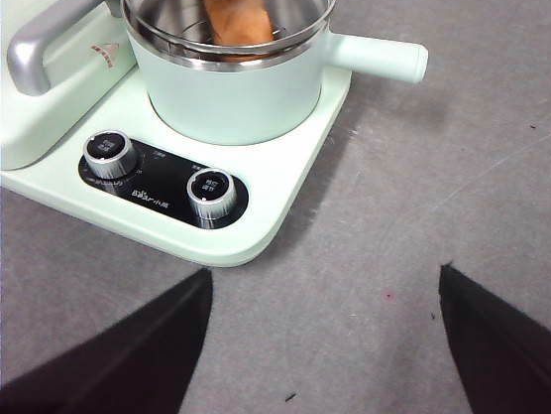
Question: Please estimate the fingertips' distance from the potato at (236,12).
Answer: ~26.9 cm

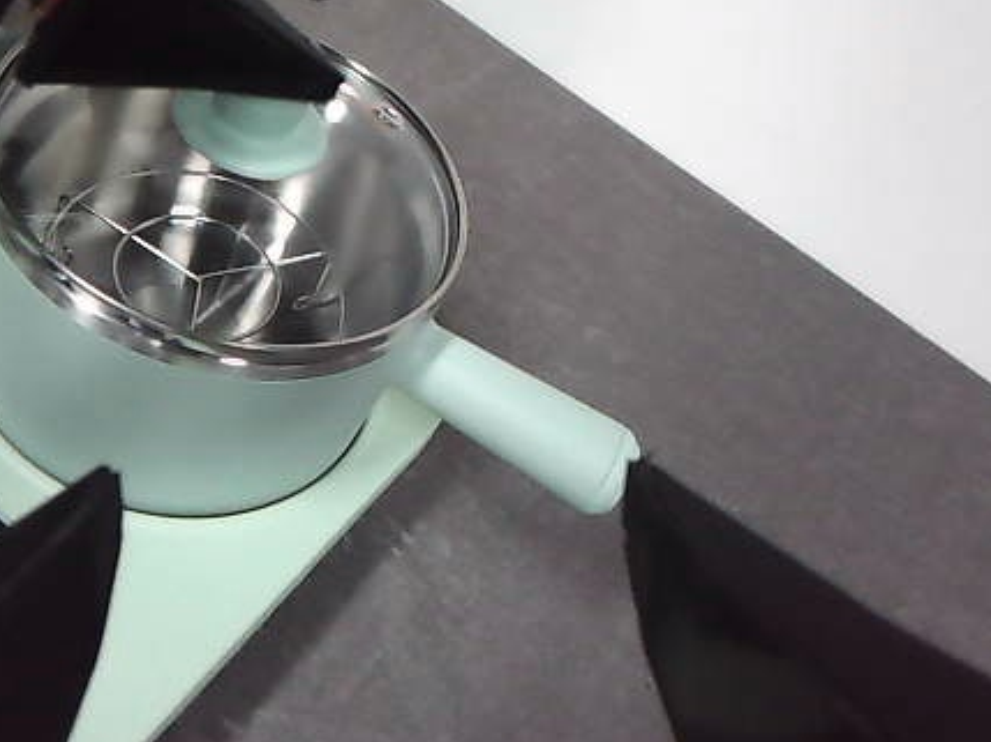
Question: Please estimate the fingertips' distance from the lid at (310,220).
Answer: ~26.5 cm

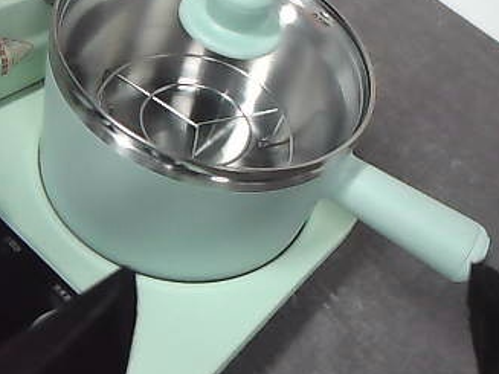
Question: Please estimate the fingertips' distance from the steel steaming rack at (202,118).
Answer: ~26.6 cm

